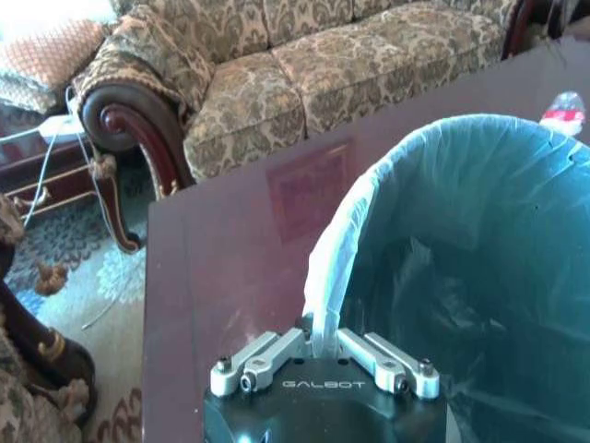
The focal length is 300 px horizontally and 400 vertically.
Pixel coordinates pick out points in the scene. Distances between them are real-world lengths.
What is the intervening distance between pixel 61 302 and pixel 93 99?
81.2cm

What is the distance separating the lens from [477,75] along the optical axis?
1.09 meters

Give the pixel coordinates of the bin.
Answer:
[479, 250]

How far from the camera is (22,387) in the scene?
0.72 metres

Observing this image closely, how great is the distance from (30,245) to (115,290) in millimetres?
683

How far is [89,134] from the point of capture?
3.683ft

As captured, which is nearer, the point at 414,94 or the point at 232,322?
the point at 232,322

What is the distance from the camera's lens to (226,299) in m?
0.63

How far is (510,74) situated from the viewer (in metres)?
1.06

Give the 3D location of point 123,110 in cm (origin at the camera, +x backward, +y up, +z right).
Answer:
(-111.0, 31.8, -65.0)

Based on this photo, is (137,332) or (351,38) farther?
(351,38)

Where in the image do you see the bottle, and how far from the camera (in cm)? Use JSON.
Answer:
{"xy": [564, 110], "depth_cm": 77.1}

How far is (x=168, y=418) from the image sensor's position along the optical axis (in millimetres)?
489

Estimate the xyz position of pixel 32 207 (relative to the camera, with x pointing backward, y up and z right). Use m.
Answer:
(-1.245, 0.054, -1.112)

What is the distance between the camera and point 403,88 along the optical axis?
4.536 ft

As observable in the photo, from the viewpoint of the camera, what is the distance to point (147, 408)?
1.669 feet

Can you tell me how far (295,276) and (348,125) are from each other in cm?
51.9

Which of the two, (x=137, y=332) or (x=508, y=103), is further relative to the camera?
(x=137, y=332)

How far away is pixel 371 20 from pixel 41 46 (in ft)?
5.32
